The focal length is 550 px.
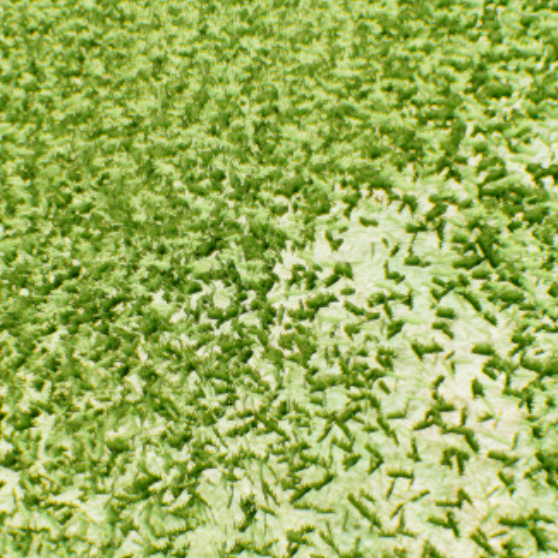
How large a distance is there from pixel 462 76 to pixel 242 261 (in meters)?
1.94

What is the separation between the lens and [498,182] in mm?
3099

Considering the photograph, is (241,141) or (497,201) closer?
(497,201)

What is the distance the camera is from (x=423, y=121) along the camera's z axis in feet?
11.3

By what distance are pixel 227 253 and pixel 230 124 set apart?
3.46ft

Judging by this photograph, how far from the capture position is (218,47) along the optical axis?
402cm

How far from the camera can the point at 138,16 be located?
4.33m

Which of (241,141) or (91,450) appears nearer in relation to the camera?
(91,450)

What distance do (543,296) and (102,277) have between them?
223cm

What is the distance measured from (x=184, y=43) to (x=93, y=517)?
3382mm

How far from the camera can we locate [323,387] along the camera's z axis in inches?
99.2

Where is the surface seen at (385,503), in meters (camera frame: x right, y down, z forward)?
(0.42, 0.90, 2.23)

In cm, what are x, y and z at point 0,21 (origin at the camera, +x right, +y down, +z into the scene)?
(-243, -224, 462)

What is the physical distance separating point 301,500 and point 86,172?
2.36 metres

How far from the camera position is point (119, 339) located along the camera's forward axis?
8.87 ft

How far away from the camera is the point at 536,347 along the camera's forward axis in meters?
2.59

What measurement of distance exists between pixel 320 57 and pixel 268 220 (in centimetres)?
151

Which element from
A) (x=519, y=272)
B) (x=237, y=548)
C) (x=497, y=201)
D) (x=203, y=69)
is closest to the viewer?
(x=237, y=548)

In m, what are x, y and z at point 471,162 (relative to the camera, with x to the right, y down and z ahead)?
(1.08, -0.66, 3.29)

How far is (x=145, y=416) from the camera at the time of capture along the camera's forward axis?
246cm

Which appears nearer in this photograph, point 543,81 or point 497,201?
point 497,201

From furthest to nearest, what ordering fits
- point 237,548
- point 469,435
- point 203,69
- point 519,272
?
1. point 203,69
2. point 519,272
3. point 469,435
4. point 237,548

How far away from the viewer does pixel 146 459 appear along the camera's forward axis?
2366 mm
